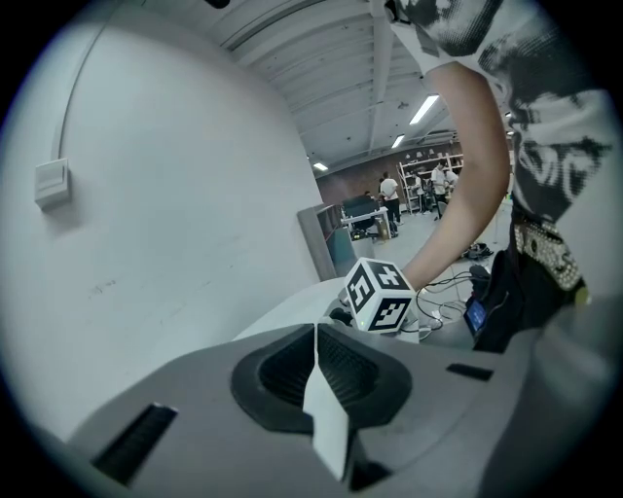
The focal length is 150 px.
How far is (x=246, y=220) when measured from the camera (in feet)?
2.068

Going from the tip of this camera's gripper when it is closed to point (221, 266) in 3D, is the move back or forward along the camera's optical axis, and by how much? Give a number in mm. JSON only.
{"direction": "forward", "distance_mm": 362}

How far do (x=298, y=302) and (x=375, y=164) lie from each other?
530.1 cm

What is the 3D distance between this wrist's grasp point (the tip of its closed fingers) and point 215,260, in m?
0.494

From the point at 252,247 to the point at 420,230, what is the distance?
3958mm

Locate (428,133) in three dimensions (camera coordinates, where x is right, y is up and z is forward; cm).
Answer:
(379.8, 378.6, 330.6)

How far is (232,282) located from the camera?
0.497 metres

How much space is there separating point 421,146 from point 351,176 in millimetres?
3019

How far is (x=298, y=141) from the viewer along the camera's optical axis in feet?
5.174

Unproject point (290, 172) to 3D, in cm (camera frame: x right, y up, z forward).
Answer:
(-20.1, 66.1, 118.4)

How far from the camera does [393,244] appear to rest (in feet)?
9.972

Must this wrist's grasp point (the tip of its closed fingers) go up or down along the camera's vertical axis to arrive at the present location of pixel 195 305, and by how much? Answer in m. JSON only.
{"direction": "down", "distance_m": 0.121}

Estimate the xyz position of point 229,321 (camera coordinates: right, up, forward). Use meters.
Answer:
(-0.297, -0.259, 0.442)

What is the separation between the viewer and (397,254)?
8.562 ft

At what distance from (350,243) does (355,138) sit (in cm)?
368.6

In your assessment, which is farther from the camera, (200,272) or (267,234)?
(267,234)

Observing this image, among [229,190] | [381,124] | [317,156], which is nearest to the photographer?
[229,190]

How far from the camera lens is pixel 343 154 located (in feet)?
14.224

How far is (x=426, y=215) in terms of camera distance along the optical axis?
156.04 inches

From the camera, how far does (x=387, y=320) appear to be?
162 millimetres

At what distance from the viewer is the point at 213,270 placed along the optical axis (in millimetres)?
440

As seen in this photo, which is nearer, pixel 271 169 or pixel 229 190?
pixel 229 190

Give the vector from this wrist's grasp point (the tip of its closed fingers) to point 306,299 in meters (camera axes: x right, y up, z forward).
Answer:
(-0.035, -0.131, 0.399)

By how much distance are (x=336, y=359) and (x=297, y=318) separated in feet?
1.228

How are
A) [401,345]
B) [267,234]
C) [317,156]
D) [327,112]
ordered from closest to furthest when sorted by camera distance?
[401,345]
[267,234]
[327,112]
[317,156]

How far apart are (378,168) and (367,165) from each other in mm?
376

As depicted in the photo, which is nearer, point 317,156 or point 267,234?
point 267,234
